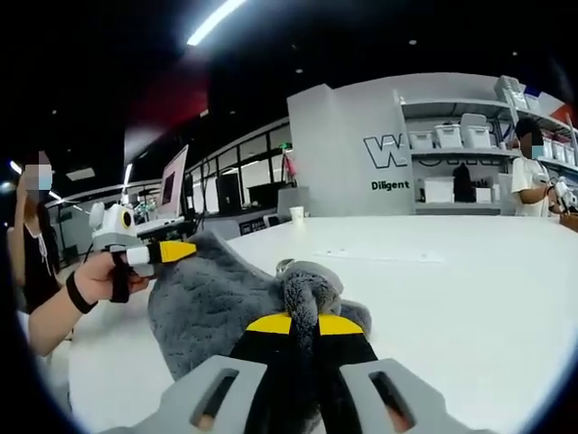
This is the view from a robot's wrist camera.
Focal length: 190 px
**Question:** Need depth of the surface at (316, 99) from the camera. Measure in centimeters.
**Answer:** 243 centimeters

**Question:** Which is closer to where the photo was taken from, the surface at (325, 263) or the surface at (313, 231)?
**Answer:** the surface at (325, 263)

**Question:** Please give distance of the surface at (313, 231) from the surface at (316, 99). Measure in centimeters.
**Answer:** 258 centimeters

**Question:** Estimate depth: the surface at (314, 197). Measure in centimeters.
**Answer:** 282 centimeters

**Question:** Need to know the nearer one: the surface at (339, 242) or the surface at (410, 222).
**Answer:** the surface at (339, 242)

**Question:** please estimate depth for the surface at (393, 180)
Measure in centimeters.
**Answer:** 229 centimeters

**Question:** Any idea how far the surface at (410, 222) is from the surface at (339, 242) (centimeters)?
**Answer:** 37 centimeters

